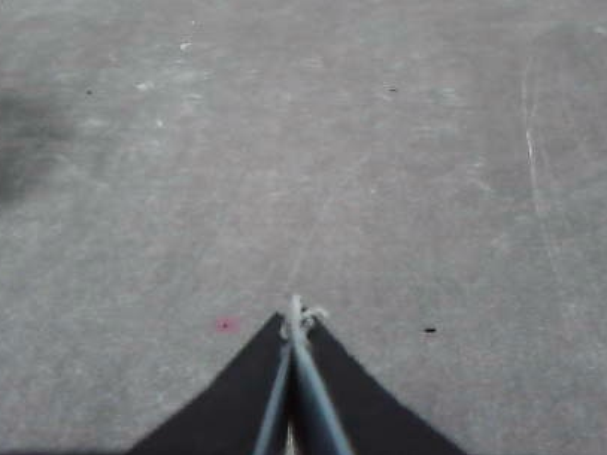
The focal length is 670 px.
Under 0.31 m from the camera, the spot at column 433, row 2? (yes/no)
No.
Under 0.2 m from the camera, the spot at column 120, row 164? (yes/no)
No.
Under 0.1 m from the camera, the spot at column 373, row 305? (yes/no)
No.
